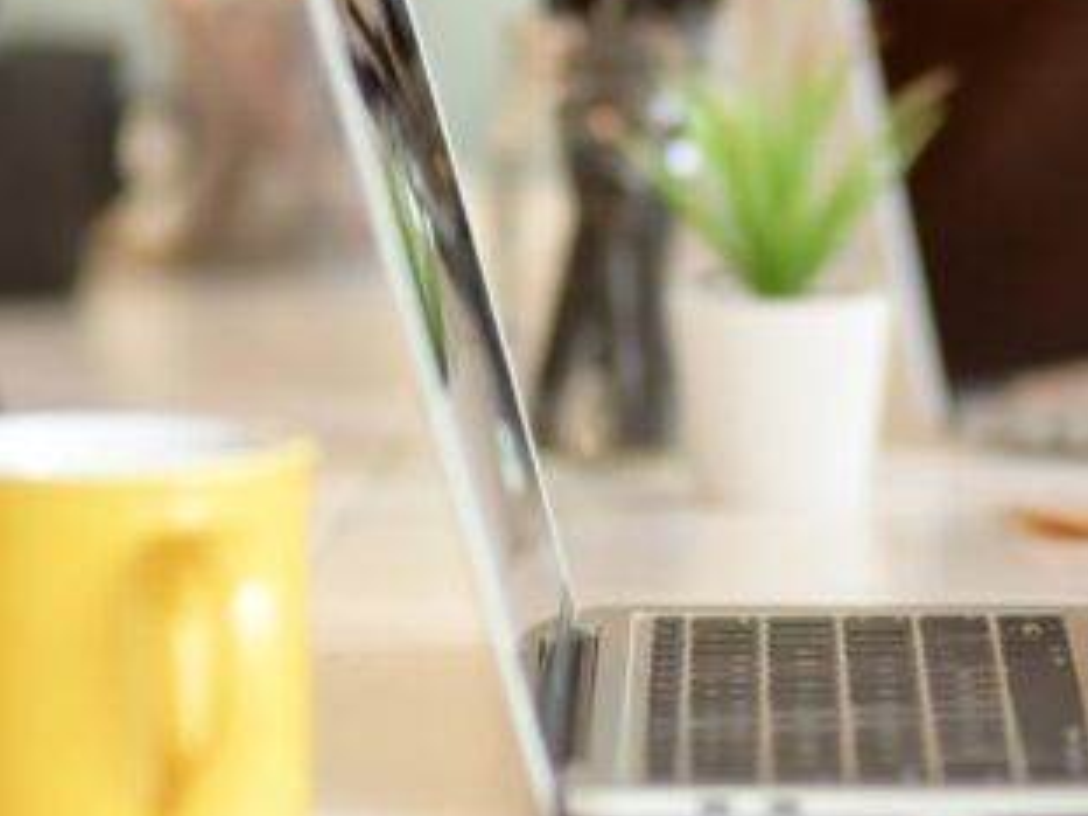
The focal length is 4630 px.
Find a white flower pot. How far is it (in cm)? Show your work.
Location: (781, 393)
Opposite edges: (729, 285), (834, 513)
Apparent span = √((834 − 729)² + (513 − 285)²) = 251 px
Real span ≈ 7.3 cm
Distance = focal length × real span ÷ apparent span = 4630 × 7.3 ÷ 251 = 134.7 cm
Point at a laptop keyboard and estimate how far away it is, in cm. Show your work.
Location: (862, 698)
Opposite edges: (648, 695), (1082, 705)
Apparent span = √((1082 − 648)² + (705 − 695)²) = 434 px
Real span ≈ 9.8 cm
Distance = focal length × real span ÷ apparent span = 4630 × 9.8 ÷ 434 = 104.5 cm
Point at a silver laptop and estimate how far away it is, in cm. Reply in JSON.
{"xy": [837, 656], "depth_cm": 108.1}
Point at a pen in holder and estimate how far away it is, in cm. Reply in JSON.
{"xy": [592, 162], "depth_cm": 145.3}
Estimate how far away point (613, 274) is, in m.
1.46
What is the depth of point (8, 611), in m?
0.92
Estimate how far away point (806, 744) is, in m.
1.01
